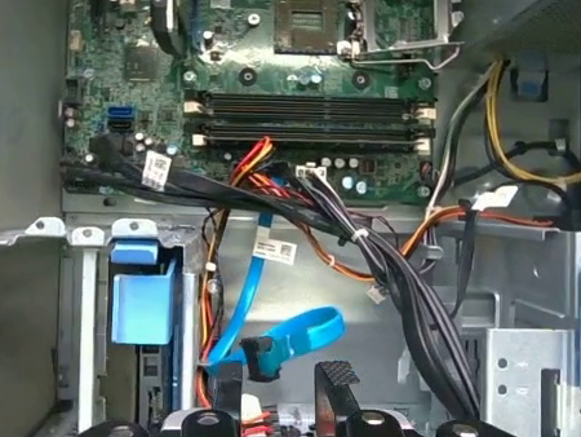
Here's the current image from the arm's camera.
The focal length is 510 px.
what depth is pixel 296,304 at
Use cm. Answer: Roughly 35.8 centimetres
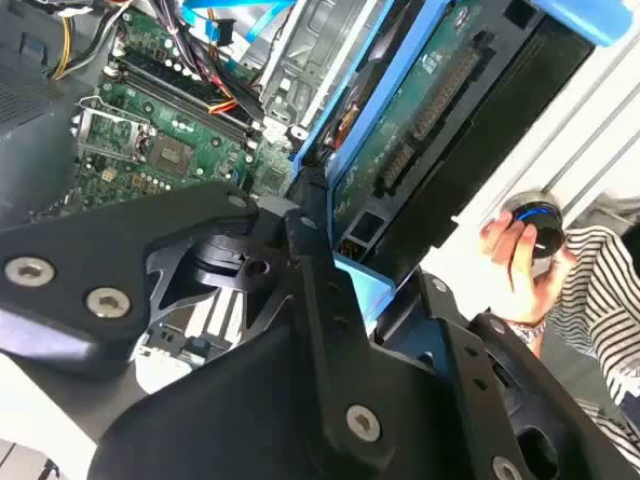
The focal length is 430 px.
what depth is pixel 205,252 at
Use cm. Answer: Roughly 10.6 centimetres
